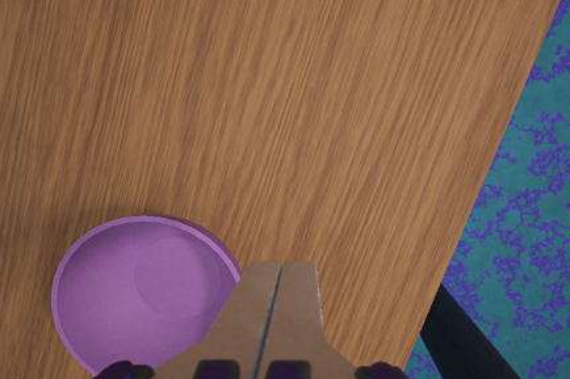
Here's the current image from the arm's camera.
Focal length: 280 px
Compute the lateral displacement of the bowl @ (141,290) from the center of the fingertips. Something like 107 millimeters to the left.
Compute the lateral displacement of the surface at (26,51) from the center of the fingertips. Something like 166 millimeters to the left.
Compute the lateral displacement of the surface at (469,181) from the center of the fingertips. Something like 111 millimeters to the right.
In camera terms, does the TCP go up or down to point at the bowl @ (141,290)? Down in the wrist-cam view.
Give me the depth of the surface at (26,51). 168 millimeters, roughly.
